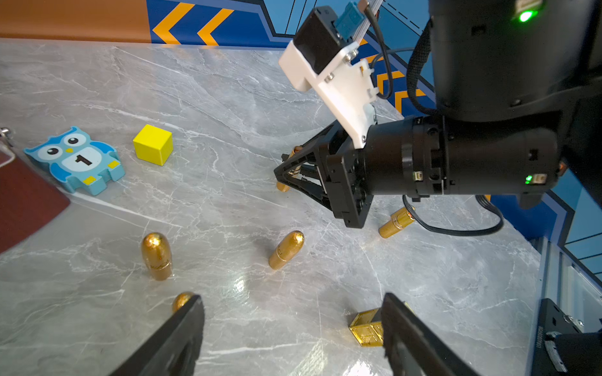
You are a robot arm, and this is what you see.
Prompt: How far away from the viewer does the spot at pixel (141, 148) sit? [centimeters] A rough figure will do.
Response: Estimated at 24 centimeters.

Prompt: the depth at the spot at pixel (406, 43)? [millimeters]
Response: The depth is 616 millimeters.

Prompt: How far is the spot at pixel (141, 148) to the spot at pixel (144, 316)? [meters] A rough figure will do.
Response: About 0.16 meters apart.

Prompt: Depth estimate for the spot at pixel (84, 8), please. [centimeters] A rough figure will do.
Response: It's 31 centimeters away.

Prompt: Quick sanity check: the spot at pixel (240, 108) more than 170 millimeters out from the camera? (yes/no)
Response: Yes

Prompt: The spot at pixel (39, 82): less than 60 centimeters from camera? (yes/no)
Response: Yes

